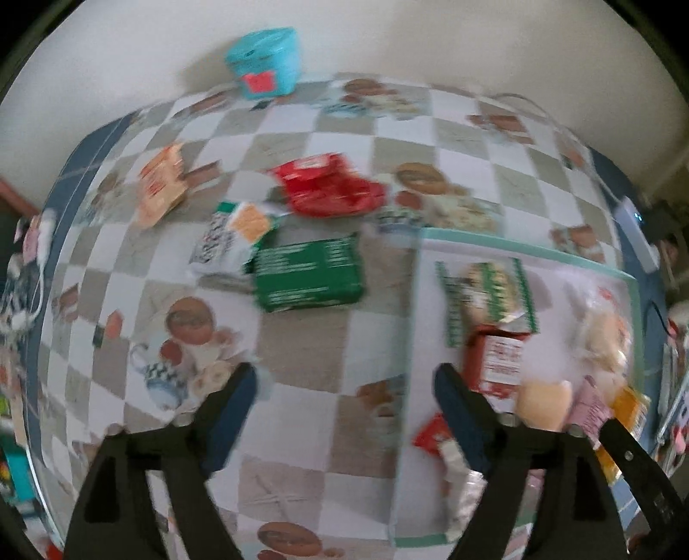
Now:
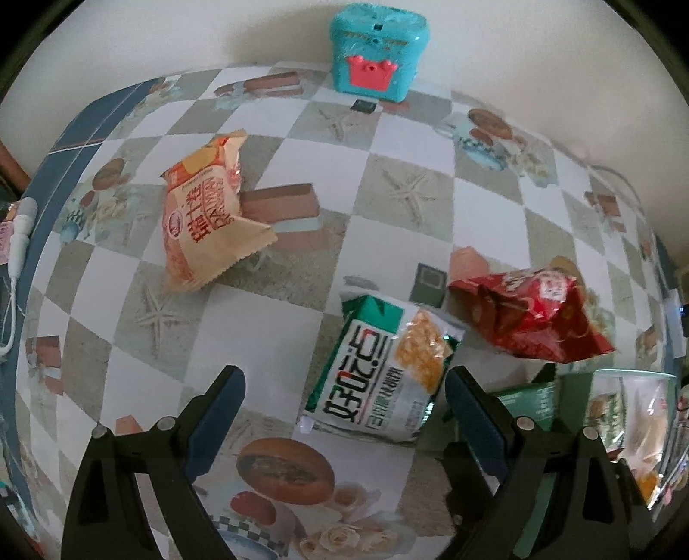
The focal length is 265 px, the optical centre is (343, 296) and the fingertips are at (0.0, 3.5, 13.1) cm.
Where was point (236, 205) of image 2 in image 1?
[173, 179]
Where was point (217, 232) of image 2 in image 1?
[160, 191]
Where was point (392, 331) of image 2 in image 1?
[231, 214]
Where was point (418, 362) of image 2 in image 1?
[244, 227]
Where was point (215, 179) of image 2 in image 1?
[161, 167]
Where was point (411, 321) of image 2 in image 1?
[242, 208]
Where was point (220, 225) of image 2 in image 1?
[162, 187]
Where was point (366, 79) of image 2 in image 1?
[258, 87]
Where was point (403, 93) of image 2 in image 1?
[289, 87]
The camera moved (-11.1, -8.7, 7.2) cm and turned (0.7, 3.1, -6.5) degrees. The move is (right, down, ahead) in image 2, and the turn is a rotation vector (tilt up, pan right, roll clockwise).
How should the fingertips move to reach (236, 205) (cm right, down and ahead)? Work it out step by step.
Match in image 1: (173, 179)
Lens distortion: too large to triangulate
Estimated depth ≈ 12.1 cm
Right of the camera ≈ -5.4 cm
Down from the camera ≈ -4.6 cm
From the fingertips = (right, down, depth) − fingertips = (-5.4, -4.6, 12.1) − (0.0, 3.5, 13.1) = (-5.4, -8.1, -1.0) cm
Between the fingers? no
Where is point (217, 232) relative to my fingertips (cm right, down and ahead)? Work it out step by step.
Match in image 1: (160, 191)
Lens distortion: too large to triangulate
Estimated depth ≈ 11.3 cm
Right of the camera ≈ -6.0 cm
Down from the camera ≈ -3.0 cm
From the fingertips = (right, down, depth) − fingertips = (-6.0, -3.0, 11.3) − (0.0, 3.5, 13.1) = (-6.0, -6.5, -1.8) cm
Between the fingers? no
